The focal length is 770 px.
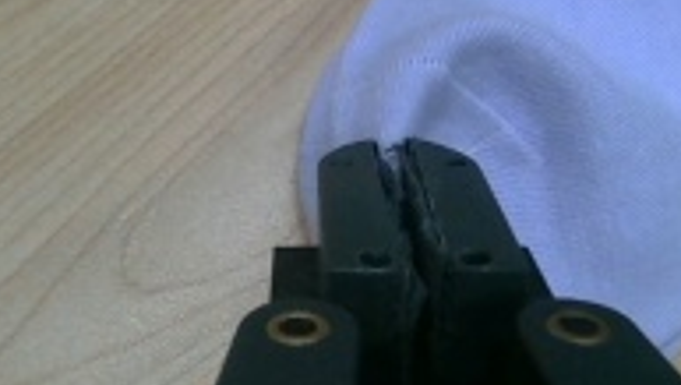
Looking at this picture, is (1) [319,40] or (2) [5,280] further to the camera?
(1) [319,40]

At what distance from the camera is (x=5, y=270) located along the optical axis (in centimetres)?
13.0

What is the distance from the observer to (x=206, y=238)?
13.7 cm

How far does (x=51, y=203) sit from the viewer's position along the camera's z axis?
0.14m

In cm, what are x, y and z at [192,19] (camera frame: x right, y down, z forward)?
(-3.0, -3.5, 15.2)

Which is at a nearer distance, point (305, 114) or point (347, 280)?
point (347, 280)

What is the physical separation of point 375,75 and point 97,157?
2.45 inches

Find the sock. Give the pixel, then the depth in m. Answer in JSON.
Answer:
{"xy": [654, 40], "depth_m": 0.143}

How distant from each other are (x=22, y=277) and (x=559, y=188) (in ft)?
0.29

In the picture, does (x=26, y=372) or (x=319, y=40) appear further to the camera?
(x=319, y=40)

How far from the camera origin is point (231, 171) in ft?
0.47

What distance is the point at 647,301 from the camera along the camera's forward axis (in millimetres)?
119

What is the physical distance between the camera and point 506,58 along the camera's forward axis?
11.1 centimetres

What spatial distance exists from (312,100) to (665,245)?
0.07 meters

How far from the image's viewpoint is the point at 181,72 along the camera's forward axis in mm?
147

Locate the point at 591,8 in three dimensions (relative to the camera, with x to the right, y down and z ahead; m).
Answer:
(0.045, -0.033, 0.138)

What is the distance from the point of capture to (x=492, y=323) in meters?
0.07

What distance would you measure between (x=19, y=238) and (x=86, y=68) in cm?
3.5
